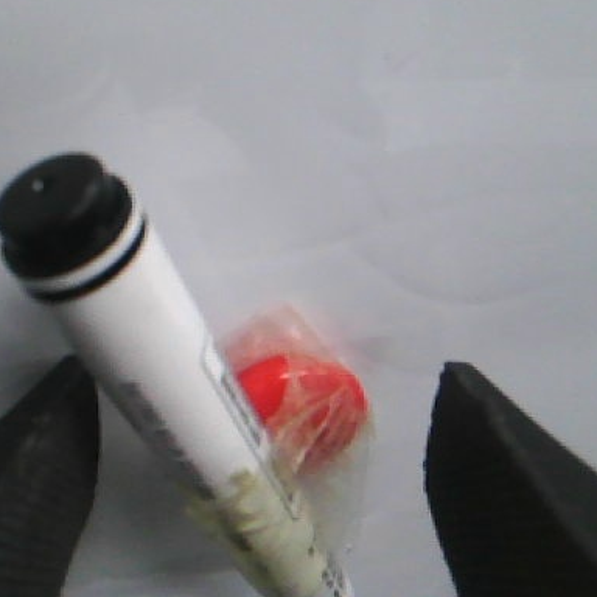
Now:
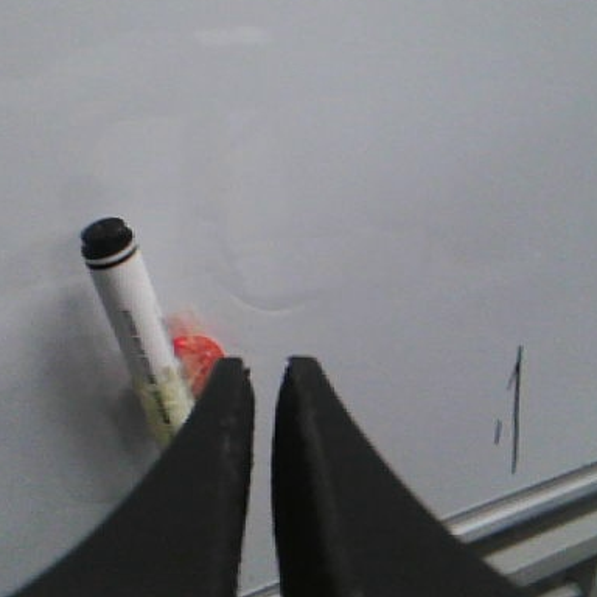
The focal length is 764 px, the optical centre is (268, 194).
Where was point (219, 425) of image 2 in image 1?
on the gripper
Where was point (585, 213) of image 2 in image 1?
out of view
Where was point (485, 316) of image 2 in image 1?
out of view
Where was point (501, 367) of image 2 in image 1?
out of view
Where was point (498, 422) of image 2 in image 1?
out of view
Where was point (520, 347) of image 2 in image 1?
out of view
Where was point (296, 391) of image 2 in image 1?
on the gripper
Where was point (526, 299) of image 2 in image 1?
out of view
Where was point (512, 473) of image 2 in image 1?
out of view
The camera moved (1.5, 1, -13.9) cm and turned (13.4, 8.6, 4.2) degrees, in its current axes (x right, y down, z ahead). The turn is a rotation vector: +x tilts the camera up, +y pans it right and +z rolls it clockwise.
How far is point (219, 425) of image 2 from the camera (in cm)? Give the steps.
Same point in image 1: it moves with the camera, so can't triangulate
Depth ≈ 9.0 cm
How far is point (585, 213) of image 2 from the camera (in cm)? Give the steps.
Same point in image 1: out of view, so can't triangulate
Depth ≈ 31.6 cm
